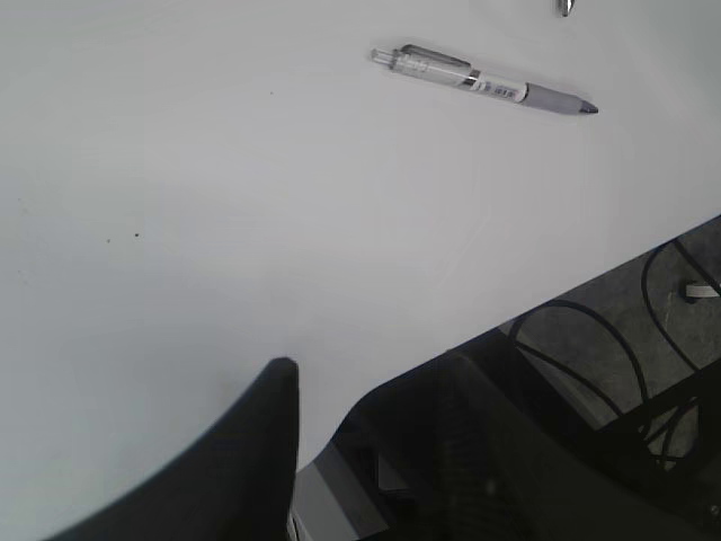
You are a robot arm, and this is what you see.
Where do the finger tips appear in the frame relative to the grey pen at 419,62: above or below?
below
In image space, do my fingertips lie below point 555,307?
yes
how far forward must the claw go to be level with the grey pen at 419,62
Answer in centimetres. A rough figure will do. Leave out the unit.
22
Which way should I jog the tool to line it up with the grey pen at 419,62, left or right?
right
